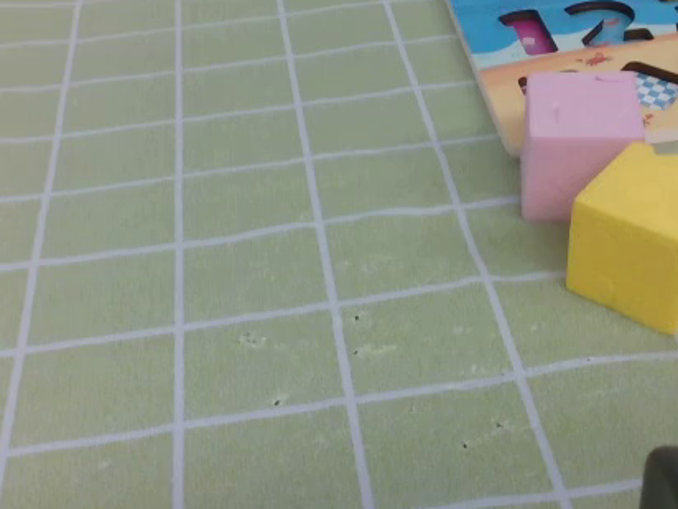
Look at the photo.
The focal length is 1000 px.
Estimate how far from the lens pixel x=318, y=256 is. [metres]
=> ~0.337 metres
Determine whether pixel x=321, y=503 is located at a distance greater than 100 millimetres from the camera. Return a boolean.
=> true
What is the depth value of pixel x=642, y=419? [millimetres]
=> ~272 millimetres
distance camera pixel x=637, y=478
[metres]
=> ~0.258 metres
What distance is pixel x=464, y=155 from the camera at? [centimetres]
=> ~37.7 centimetres
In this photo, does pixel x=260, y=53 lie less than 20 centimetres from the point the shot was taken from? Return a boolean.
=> false
